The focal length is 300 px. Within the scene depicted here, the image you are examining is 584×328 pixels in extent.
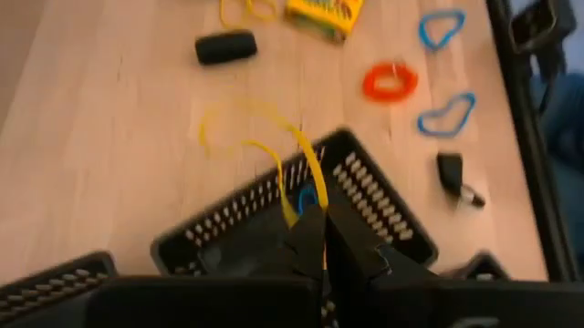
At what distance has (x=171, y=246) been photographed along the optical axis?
182 millimetres

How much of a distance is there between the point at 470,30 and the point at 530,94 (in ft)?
0.324

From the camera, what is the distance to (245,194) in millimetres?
197

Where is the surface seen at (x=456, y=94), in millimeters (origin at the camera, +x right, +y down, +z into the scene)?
(172, -77, 311)

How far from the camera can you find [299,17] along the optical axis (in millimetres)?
307

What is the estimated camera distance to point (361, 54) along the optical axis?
12.11 inches

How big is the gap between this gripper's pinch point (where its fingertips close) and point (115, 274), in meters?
0.135

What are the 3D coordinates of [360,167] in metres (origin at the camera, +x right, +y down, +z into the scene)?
(0.050, 0.000, 0.221)

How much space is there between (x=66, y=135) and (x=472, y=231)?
360 millimetres

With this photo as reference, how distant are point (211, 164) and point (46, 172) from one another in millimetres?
125

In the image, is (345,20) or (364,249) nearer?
(364,249)

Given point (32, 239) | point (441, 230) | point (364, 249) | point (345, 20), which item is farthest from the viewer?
point (345, 20)

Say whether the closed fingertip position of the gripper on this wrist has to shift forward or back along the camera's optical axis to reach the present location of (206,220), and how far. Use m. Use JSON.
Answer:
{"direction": "forward", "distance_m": 0.083}

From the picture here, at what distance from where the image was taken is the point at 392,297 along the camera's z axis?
49mm

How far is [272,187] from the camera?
0.217m

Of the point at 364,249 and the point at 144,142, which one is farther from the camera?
the point at 144,142

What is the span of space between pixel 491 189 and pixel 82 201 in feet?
1.178

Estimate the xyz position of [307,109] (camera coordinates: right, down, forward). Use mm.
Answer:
(13, -54, 279)

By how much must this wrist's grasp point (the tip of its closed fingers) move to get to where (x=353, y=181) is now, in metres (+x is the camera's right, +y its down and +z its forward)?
(0.037, -0.007, 0.126)

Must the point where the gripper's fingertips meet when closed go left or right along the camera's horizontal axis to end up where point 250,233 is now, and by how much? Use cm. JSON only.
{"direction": "left", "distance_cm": 4.5}

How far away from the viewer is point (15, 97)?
0.241m

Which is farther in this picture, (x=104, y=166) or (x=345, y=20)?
(x=345, y=20)

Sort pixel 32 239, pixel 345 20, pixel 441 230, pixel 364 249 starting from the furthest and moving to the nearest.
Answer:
pixel 345 20 > pixel 441 230 > pixel 32 239 > pixel 364 249

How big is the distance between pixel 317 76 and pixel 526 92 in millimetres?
236

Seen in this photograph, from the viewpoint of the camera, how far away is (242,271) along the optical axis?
0.226 meters

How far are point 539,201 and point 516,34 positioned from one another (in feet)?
0.605

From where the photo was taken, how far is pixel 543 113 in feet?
1.039
